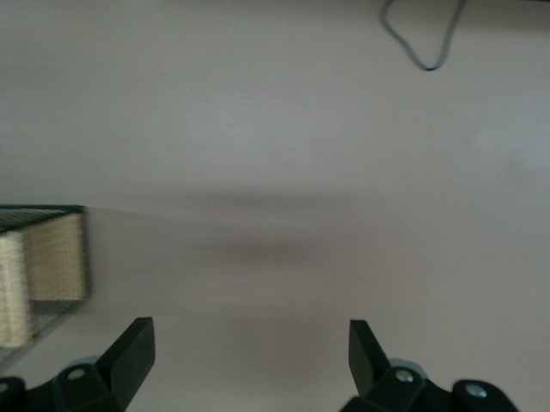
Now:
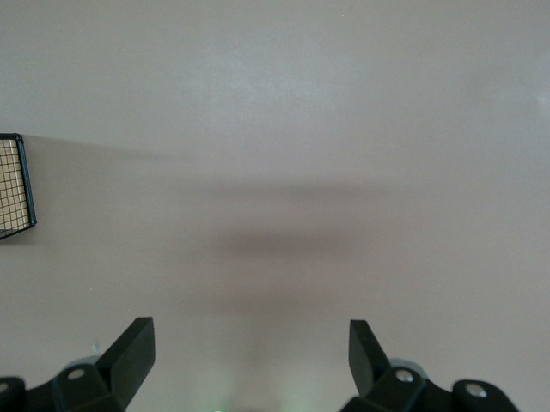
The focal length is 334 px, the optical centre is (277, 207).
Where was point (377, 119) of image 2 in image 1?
[428, 193]
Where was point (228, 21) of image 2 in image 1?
[293, 104]
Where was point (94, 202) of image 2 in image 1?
[153, 272]
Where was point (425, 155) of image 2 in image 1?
[472, 225]
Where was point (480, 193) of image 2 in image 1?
[522, 260]
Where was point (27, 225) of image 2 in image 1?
[85, 296]
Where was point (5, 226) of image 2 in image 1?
[69, 296]
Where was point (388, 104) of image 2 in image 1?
[438, 179]
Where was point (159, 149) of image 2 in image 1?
[221, 221]
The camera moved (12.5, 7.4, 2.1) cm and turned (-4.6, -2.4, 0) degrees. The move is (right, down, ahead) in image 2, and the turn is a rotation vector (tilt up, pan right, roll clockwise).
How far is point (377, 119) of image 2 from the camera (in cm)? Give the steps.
In image 1: (428, 193)
Lens distortion: small
With the camera's turn undone = (428, 193) rotated by (4.6, 2.4, 0) degrees = (446, 165)
Shift in x = 446 − 377 = 69 px
Pixels from centre = 446 − 277 = 169 px
Depth = (focal length × move right − pixels from centre × move ahead) / shift = (334 × 12.5 − 169 × 2.1) / 69 = (4175 − 354.9) / 69 = 3820.1 / 69 = 55.4 cm
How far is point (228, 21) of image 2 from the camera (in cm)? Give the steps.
In image 1: (293, 104)
Lens distortion: small
With the camera's turn undone = (293, 104) rotated by (4.6, 2.4, 0) degrees = (308, 73)
Shift in x = 308 − 228 = 80 px
Pixels from centre = 308 − 277 = 31 px
Depth = (focal length × move right − pixels from centre × move ahead) / shift = (334 × 12.5 − 31 × 2.1) / 80 = (4175 − 65.1) / 80 = 4109.9 / 80 = 51.4 cm
